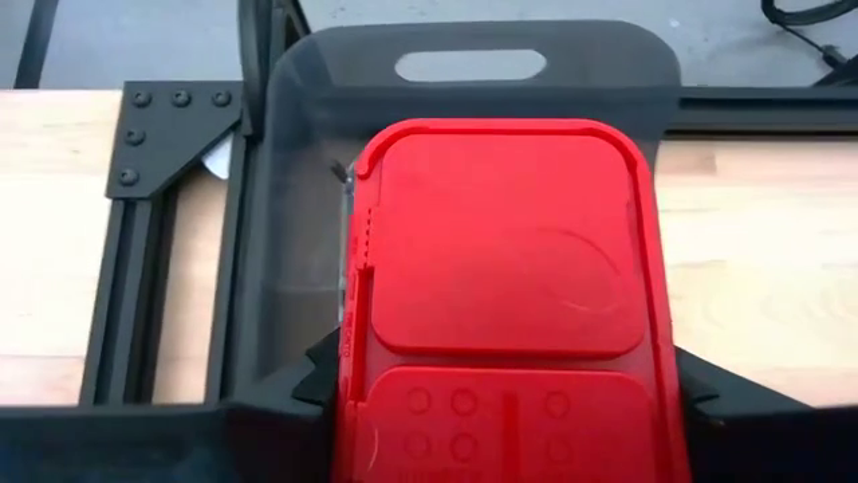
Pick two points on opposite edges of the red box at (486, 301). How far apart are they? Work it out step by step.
Real span ≈ 5.0 cm
Endpoints: (346, 301), (666, 301)
Span in the image = 666 − 346 = 320 px
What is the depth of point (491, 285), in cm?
6.5
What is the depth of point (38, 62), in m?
1.21
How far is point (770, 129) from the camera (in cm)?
21.1
